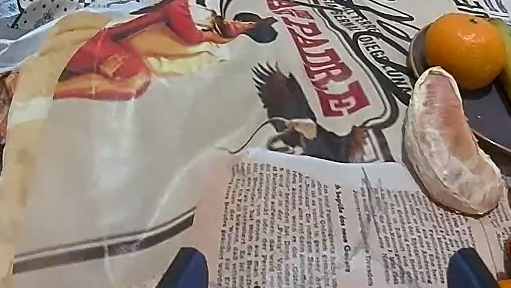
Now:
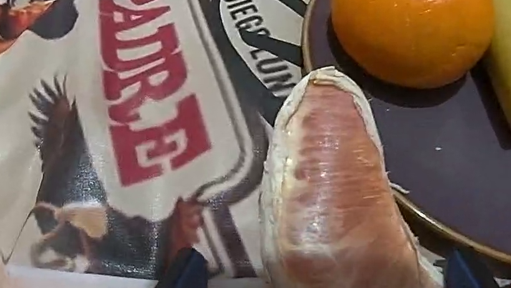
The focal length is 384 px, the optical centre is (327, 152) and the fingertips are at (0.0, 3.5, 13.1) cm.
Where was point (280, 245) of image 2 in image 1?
[416, 129]
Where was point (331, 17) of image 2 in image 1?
[424, 50]
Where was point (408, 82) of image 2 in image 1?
[464, 85]
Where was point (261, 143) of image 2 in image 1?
[394, 106]
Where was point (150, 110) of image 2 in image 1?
[333, 86]
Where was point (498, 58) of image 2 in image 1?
[507, 72]
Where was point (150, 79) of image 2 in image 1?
[331, 71]
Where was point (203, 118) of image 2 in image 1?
[364, 91]
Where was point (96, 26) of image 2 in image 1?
[291, 41]
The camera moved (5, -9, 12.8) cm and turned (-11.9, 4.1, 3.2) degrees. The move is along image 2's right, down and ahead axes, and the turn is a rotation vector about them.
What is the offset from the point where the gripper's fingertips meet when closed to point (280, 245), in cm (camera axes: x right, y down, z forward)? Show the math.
Same point in image 1: (416, 129)
Lens distortion: small
Corrected for the turn = (416, 129) rotated by (11.9, -4.1, -3.2) degrees = (386, 43)
Shift in y = 43 - 245 = -202 px
Pixels from centre = 43 - 152 = -109 px
Depth = (focal length * move down - pixels from centre * move ahead) / shift = (384 * (-9) - (-109) * 12.8) / (-202) = (-3456 - (-1395.2)) / (-202) = -2060.8 / (-202) = 10.2 cm
Right of the camera = (x - centre x) * depth / focal length = (280 - 327) * 10.2 / 384 = -1.2 cm
Down from the camera = (y - centre y) * depth / focal length = (245 - 152) * 10.2 / 384 = 2.5 cm
Offset = (right, down, depth) - fingertips = (-1.2, 2.5, 10.2) - (0.0, 3.5, 13.1) = (-1.2, -1.0, -2.9) cm
Between the fingers? maybe
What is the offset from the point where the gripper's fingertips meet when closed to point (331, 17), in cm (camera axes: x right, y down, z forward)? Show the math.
Same point in image 1: (424, 50)
Lens distortion: too large to triangulate
Estimated depth: about 14.6 cm
Right of the camera: about 0.1 cm
Down from the camera: about -5.3 cm
Offset = (right, down, depth) - fingertips = (0.1, -5.3, 14.6) - (0.0, 3.5, 13.1) = (0.1, -8.8, 1.5) cm
Between the fingers? no
